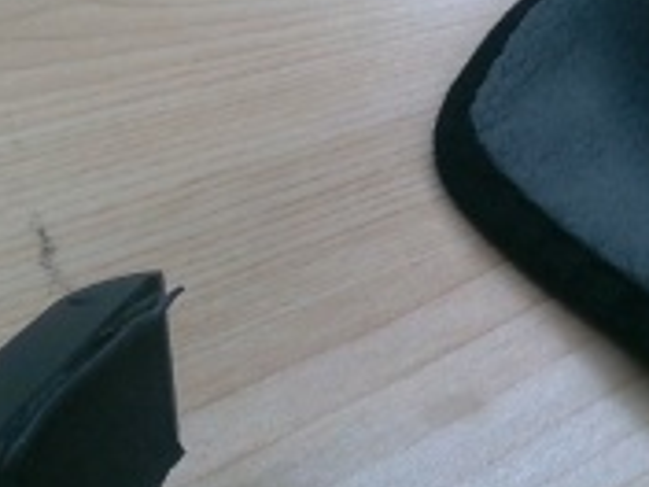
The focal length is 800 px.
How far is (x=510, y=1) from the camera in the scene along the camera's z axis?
0.617 ft

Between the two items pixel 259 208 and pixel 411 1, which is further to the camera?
pixel 411 1

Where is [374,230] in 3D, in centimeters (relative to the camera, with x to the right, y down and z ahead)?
(1.0, -0.2, 15.2)

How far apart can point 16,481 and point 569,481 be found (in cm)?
8.8

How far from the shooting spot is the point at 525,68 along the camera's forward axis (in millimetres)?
162

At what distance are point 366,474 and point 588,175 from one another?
0.070m

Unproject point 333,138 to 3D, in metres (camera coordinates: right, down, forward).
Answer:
(0.002, -0.021, 0.165)

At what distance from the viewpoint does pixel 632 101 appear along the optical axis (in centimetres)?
15.5

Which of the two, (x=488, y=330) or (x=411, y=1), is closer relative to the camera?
(x=488, y=330)

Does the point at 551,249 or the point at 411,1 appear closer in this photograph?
the point at 551,249

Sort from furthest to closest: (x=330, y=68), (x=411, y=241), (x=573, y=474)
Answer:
(x=330, y=68) → (x=411, y=241) → (x=573, y=474)

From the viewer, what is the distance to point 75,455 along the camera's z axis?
0.075 m

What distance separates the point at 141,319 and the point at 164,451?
0.053 ft

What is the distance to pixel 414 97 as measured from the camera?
0.561ft

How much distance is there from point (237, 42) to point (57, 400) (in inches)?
4.90

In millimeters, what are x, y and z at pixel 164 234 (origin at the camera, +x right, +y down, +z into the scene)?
(-29, -2, 153)

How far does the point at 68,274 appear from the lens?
149mm

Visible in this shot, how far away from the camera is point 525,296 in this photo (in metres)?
0.143

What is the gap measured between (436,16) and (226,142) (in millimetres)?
59

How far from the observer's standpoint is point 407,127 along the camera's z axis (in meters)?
0.167

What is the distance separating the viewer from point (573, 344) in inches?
5.39

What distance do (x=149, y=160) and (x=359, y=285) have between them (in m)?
0.051

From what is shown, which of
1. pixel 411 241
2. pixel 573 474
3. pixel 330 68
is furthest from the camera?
pixel 330 68
